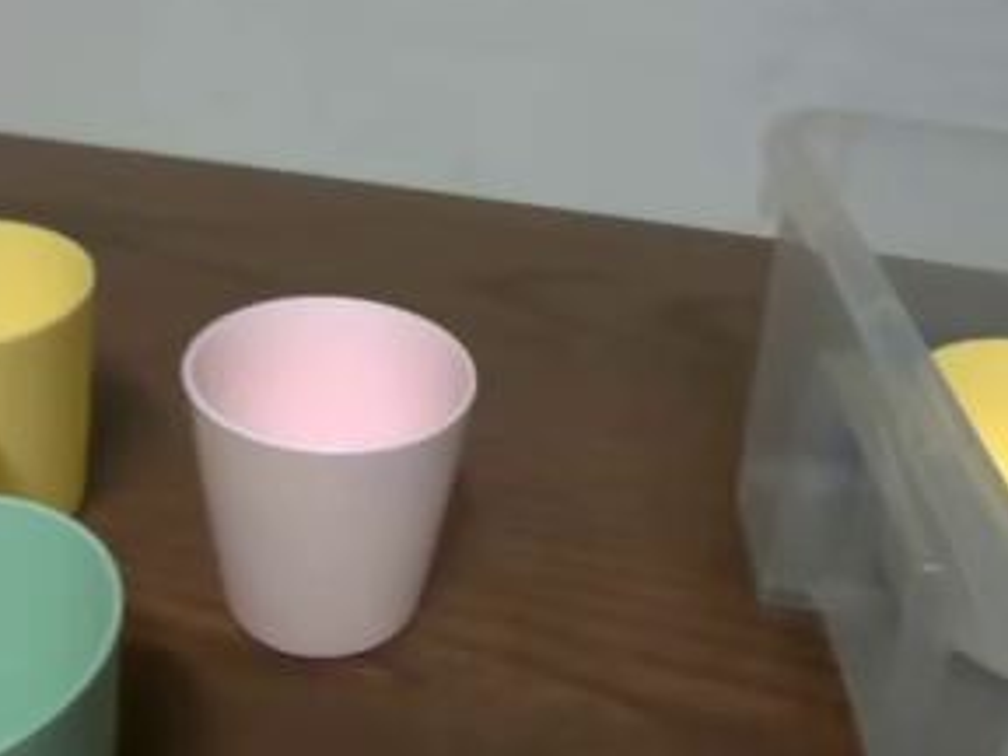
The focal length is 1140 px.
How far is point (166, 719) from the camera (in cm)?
30.8
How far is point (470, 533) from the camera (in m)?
0.386
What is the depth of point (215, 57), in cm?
60.6
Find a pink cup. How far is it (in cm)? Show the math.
Position in the image: (323, 379)
Edges: (329, 299), (329, 656)
Size in pixels = 656 − 299 = 357 px
Actual size ≈ 10.4 cm
Distance from the camera = focal length × actual size / size in pixels = 1140 × 10.4 / 357 = 33.2 cm
